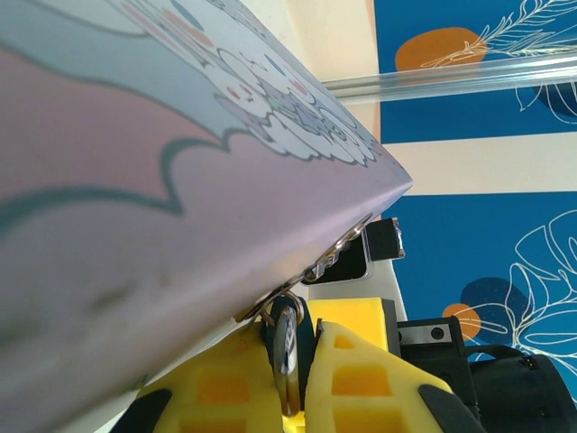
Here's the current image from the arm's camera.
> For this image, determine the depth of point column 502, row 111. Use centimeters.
It's 67.9 centimeters away.
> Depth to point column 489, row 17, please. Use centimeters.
It's 57.2 centimeters away.
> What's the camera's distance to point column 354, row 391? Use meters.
The depth is 0.068 meters.
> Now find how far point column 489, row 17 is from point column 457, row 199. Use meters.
It comes to 0.306 meters.
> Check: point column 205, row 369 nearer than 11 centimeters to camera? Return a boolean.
true
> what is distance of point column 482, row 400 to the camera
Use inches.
Its depth is about 7.7 inches.
